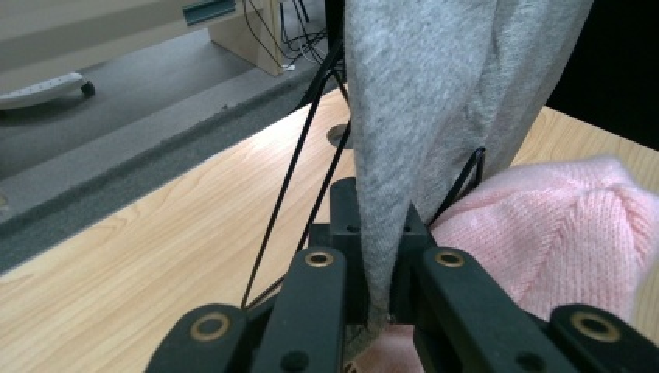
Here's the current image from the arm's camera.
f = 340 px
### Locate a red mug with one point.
I'd need a view that shows the red mug, and this one doesn't.

